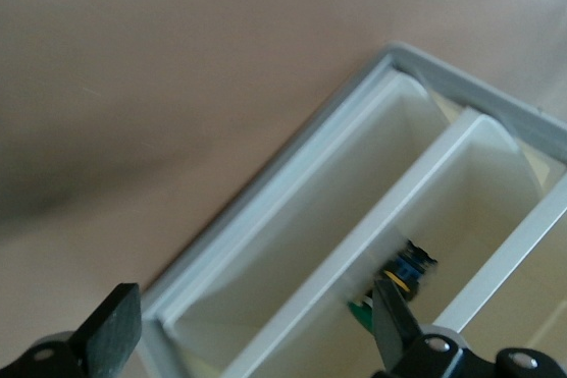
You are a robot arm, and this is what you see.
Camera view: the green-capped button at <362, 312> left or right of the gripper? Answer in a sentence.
The answer is right.
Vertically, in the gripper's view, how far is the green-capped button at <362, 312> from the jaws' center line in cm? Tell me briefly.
Approximately 9.2 centimeters down.
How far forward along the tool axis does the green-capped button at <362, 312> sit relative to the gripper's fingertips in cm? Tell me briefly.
Roughly 15.0 centimeters.
